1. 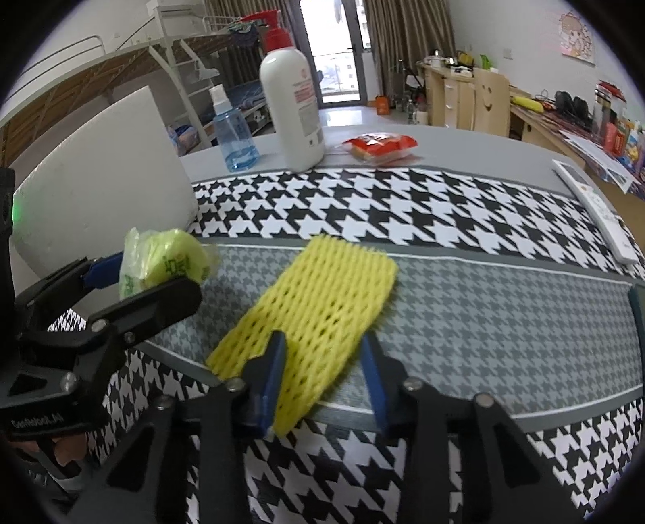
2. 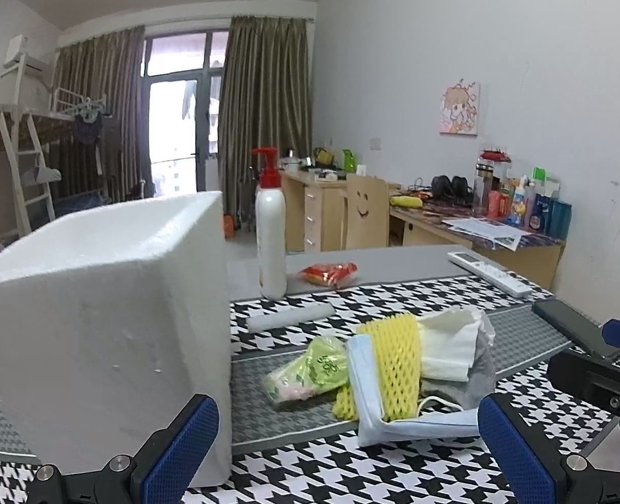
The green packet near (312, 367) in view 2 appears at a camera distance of 24.8 cm.
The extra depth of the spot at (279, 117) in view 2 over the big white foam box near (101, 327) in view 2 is 353.0 cm.
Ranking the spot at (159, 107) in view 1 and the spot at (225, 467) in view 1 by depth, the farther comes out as the spot at (159, 107) in view 1.
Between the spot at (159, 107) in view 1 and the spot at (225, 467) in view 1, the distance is 333.3 cm.
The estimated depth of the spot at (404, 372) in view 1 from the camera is 8.7 cm.
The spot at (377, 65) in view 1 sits 235.2 cm from the camera.
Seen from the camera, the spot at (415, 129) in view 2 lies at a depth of 183.4 cm.
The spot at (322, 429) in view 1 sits 10.5 cm from the camera.
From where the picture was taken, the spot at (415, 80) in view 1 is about 199.0 cm away.
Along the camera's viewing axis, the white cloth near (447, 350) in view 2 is 24.5 cm out.
